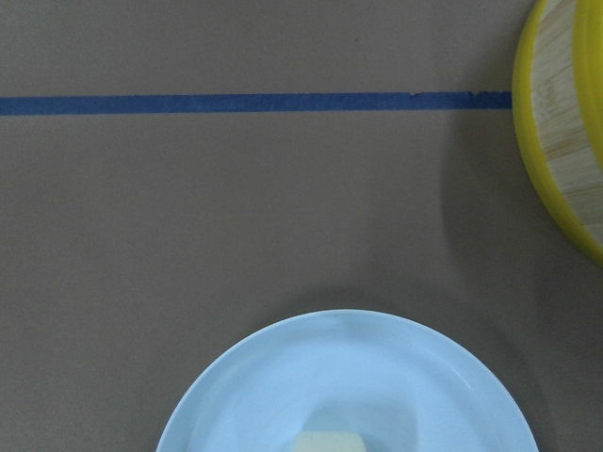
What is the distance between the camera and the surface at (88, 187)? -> The surface at (88, 187) sits about 22.6cm away.
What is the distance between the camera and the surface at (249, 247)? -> The surface at (249, 247) sits about 22.5cm away.
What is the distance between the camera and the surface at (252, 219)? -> The surface at (252, 219) sits about 22.6cm away.
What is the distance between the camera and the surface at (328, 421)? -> The surface at (328, 421) sits about 21.7cm away.
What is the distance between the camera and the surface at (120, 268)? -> The surface at (120, 268) sits about 22.5cm away.
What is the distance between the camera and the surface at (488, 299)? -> The surface at (488, 299) sits about 22.4cm away.
